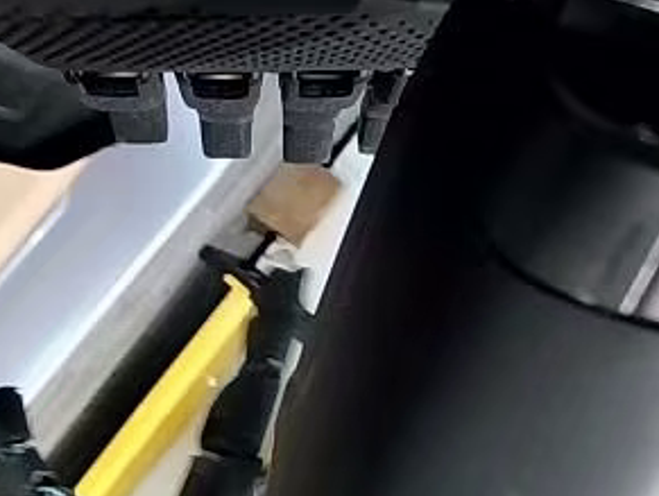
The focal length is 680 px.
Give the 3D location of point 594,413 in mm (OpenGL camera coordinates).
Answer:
(22, -13, -60)

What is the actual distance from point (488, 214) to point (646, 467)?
28mm

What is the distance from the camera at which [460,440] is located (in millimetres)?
64

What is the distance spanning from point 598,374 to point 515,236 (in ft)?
0.044

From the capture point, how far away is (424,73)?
6.0 centimetres

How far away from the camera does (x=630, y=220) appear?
0.050 m

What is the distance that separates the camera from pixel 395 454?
6.8 centimetres

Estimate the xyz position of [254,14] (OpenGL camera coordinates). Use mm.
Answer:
(-8, 25, -72)

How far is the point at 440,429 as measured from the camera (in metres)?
0.064

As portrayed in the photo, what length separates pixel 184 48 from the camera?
9.0 cm

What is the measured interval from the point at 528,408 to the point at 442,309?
0.43 inches

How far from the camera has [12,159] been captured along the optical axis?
0.430 metres

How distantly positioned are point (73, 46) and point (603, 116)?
7.2 cm

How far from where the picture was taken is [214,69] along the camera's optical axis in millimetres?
103

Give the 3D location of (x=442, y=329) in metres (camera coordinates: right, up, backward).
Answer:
(0.010, -0.007, -0.060)

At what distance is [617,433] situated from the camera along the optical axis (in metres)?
0.061
